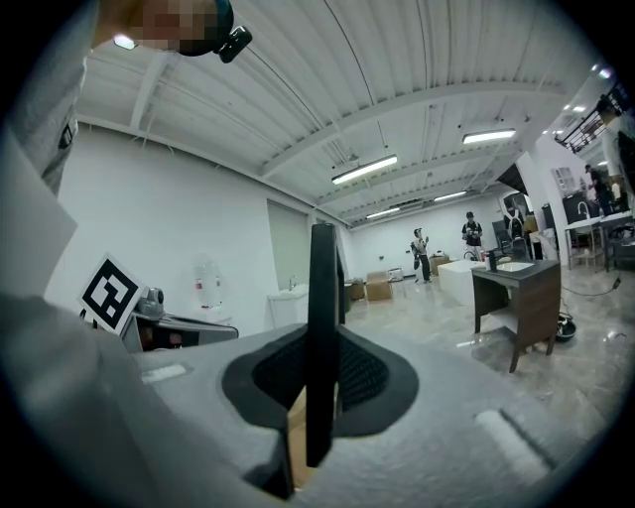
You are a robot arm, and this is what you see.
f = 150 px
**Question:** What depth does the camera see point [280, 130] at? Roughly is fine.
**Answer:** Depth: 66 inches.

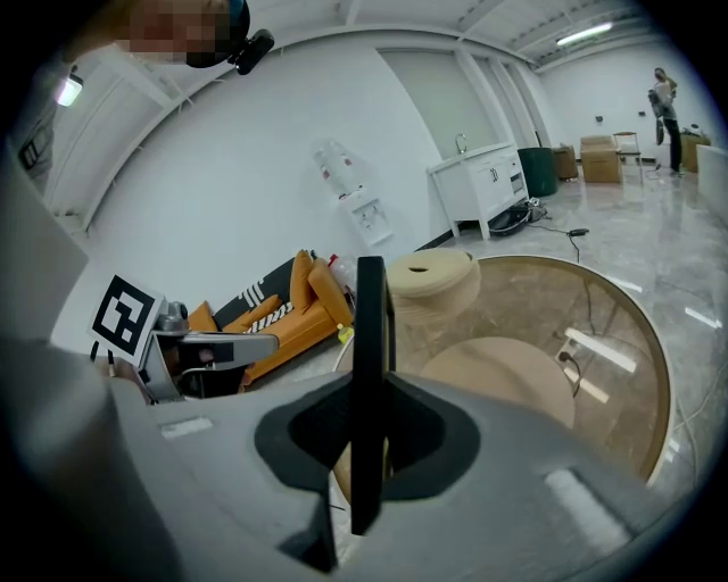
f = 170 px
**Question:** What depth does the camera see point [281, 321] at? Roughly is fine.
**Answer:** Depth: 43 inches.

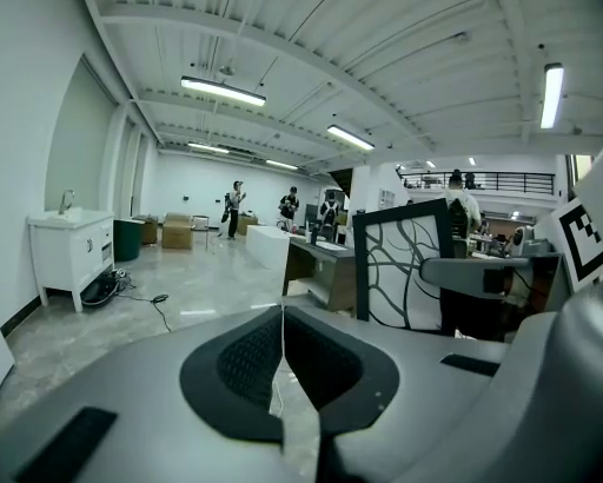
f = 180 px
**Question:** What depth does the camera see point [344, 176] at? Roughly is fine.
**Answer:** Depth: 203 inches.

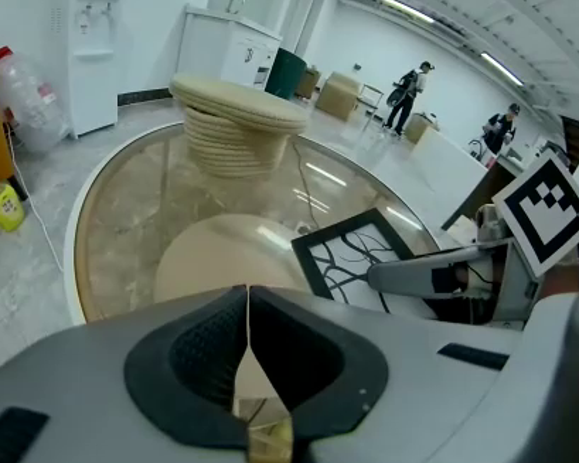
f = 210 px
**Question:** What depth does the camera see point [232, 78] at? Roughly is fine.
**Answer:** Depth: 57 inches.

